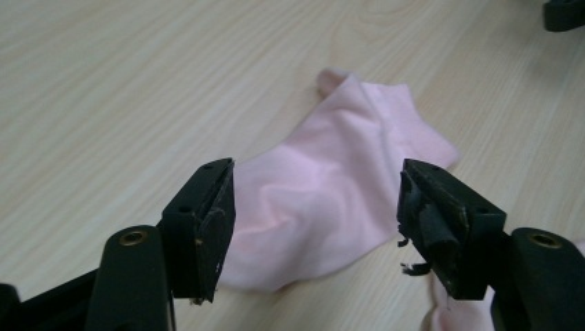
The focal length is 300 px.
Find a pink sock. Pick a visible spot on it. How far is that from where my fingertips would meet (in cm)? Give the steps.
Where the fingertips would meet: at (318, 185), depth ≈ 11.4 cm
Pink sock: at (318, 188), depth ≈ 17.0 cm
Ahead = object depth − fingertip depth = 17.0 − 11.4 = 5.6 cm
Right of the fingertips ≈ 0.5 cm
Down from the fingertips ≈ 0.5 cm
Total distance = √(ahead² + right² + down²) = √(5.6² + 0.5² + 0.5²) = 5.6 cm
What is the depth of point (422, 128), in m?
0.192
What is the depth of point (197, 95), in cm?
19.2
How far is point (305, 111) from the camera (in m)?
0.192
